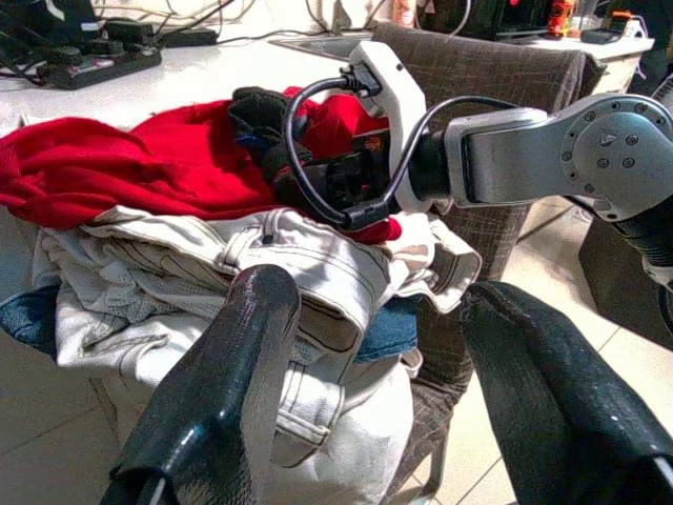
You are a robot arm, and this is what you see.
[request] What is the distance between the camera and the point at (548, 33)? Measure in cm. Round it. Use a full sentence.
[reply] The point at (548, 33) appears at a camera distance of 127 centimeters.
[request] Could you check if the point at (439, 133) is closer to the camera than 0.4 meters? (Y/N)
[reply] Y
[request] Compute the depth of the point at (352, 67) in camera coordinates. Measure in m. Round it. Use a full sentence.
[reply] The point at (352, 67) is at a depth of 0.26 meters.
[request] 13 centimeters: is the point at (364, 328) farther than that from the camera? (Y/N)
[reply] Y
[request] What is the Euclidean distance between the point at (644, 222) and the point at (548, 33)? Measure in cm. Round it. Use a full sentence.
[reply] Between the point at (644, 222) and the point at (548, 33), the distance is 128 centimeters.
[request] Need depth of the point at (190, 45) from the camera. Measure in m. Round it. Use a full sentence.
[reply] The estimated depth of the point at (190, 45) from the camera is 0.89 meters.
